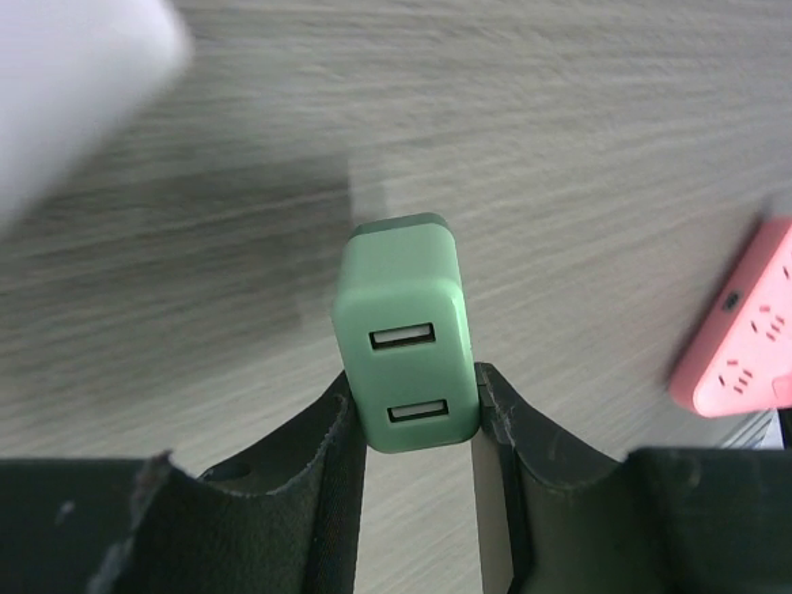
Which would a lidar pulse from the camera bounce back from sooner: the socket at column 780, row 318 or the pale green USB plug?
The pale green USB plug
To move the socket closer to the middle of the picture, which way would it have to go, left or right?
Left
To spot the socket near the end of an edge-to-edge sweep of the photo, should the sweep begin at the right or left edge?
Left
